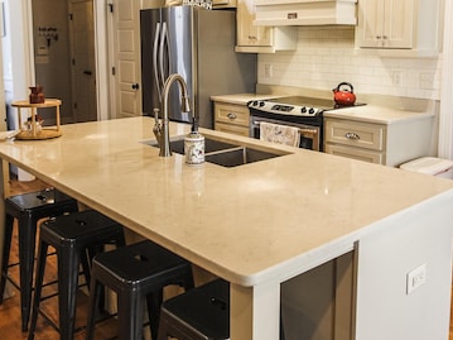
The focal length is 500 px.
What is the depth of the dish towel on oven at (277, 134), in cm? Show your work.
Endpoints: (259, 130), (300, 138)
Physical size: about 32.6 cm
Size in the image = sqrt((300 - 259)^2 + (138 - 130)^2) = 42 px
Distance from the camera = focal length * physical size / size in the image = 500 * 32.6 / 42 = 388.1 cm
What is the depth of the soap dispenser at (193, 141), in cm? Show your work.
Endpoints: (194, 117), (194, 164)
Physical size: about 19.5 cm
Size in the image = 164 - 117 = 47 px
Distance from the camera = focal length * physical size / size in the image = 500 * 19.5 / 47 = 207.4 cm
